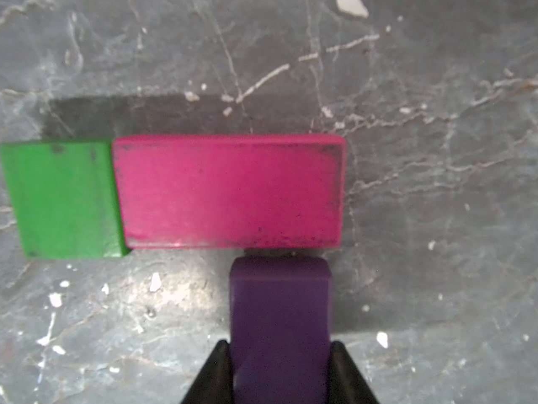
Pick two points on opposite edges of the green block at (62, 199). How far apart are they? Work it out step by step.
Actual size ≈ 2.9 cm
Opposite edges: (13, 208), (116, 191)
Size in pixels = √((116 − 13)² + (208 − 191)²) = 104 px
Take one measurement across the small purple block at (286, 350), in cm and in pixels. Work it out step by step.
Actual size ≈ 2.9 cm
Opposite edges: (230, 350), (329, 350)
Size in pixels = 329 − 230 = 99 px
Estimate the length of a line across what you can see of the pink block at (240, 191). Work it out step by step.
Actual size ≈ 5.9 cm
Opposite edges: (118, 192), (343, 191)
Size in pixels = √((343 − 118)² + (192 − 191)²) = 225 px
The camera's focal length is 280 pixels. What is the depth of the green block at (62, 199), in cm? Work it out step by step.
Distance = focal length × actual size ÷ size in pixels = 280 × 2.9 ÷ 104 = 7.8 cm
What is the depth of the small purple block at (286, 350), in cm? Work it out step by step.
Distance = focal length × actual size ÷ size in pixels = 280 × 2.9 ÷ 99 = 8.2 cm
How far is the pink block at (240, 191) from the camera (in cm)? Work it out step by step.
Distance = focal length × actual size ÷ size in pixels = 280 × 5.9 ÷ 225 = 7.3 cm
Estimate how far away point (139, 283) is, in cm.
9.8
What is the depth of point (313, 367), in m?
0.08
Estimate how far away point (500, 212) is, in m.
0.09
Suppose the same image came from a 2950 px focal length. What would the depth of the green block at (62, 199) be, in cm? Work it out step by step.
Distance = focal length × actual size ÷ size in pixels = 2950 × 2.9 ÷ 104 = 82.3 cm
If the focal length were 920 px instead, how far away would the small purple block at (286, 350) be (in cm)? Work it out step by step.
Distance = focal length × actual size ÷ size in pixels = 920 × 2.9 ÷ 99 = 26.9 cm
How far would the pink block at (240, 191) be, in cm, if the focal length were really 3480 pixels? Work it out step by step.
Distance = focal length × actual size ÷ size in pixels = 3480 × 5.9 ÷ 225 = 91.3 cm
